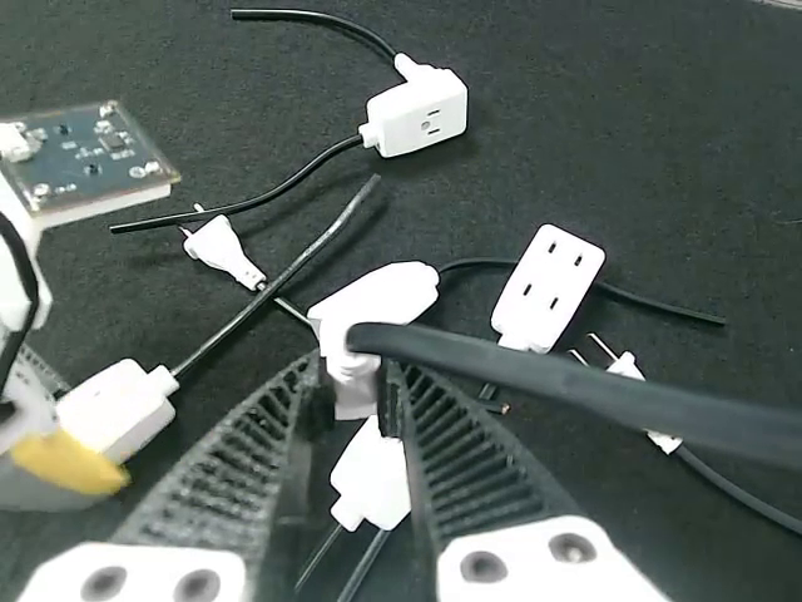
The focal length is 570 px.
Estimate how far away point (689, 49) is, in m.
0.324
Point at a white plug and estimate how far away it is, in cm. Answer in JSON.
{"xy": [419, 113], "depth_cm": 27.9}
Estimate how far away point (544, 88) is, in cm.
31.5
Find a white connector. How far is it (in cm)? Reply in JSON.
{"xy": [118, 408], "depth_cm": 21.5}
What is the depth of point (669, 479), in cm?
21.4
